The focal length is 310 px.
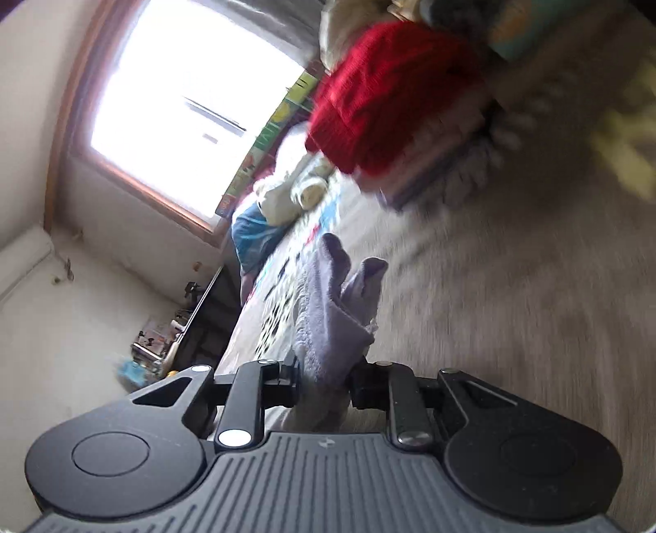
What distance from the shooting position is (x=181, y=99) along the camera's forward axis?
60.80 inches

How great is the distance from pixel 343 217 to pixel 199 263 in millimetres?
1773

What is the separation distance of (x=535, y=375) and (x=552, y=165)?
0.455ft

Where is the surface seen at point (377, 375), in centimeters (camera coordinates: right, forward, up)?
(1.8, 9.9, -3.3)

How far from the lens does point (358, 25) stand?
39.3cm

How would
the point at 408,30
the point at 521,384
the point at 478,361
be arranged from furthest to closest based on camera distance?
the point at 408,30
the point at 478,361
the point at 521,384

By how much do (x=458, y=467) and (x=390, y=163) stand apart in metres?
0.250

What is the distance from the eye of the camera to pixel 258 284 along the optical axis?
4.043 ft

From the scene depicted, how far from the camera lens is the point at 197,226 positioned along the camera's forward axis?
197.6 centimetres

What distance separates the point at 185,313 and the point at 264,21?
2012 mm

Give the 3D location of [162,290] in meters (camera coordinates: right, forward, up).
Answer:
(-1.369, 2.313, -0.099)

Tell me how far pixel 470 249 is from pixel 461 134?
14.8cm

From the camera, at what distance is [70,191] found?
71.61 inches

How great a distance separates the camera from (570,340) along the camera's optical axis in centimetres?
9.9

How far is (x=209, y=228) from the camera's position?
199.6 centimetres

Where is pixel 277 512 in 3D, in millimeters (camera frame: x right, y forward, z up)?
(-7, 38, -37)

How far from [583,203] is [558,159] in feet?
0.162

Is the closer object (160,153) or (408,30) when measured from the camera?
(408,30)

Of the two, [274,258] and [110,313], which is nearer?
[274,258]

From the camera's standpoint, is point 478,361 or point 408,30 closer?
point 478,361

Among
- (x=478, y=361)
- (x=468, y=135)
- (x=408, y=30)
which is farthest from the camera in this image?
(x=468, y=135)

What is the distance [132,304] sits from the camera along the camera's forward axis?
208.4 centimetres

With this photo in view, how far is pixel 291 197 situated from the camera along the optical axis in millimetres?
1168
